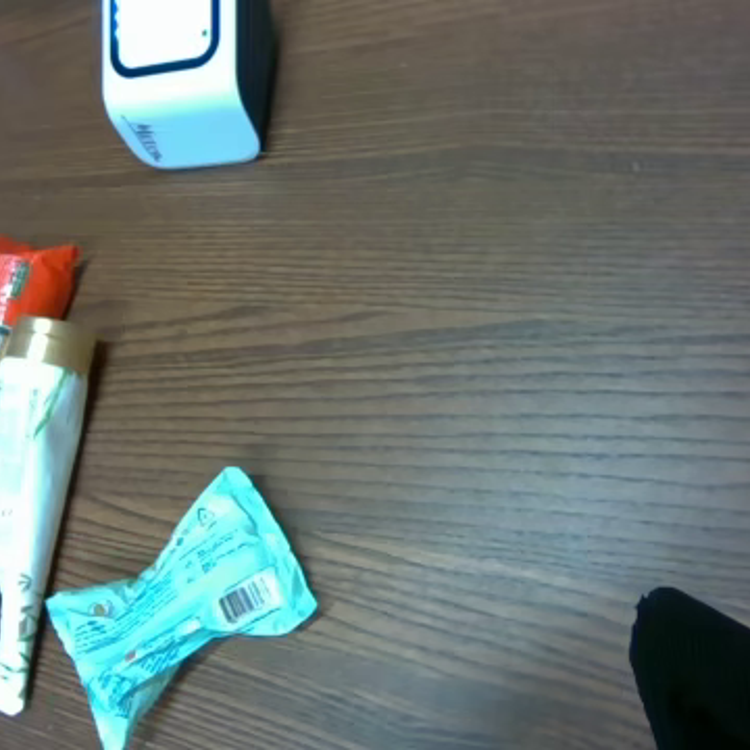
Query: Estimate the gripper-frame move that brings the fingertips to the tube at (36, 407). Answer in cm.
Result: Measured from the fingertips in the gripper's frame, the tube at (36, 407) lies 15.6 cm to the left, 10.2 cm down and 25.9 cm forward.
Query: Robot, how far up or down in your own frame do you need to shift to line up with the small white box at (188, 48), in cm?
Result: The small white box is 8.0 cm up.
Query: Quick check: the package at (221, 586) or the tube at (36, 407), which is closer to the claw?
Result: Nearer: the package
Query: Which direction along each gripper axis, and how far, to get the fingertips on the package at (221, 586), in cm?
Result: The fingertips will meet the package at (221, 586) after a gripper-frame move of 4.5 cm to the left, 15.2 cm down and 17.4 cm forward.
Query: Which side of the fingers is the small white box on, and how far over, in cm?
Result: Roughly 7.4 cm to the left for the small white box.
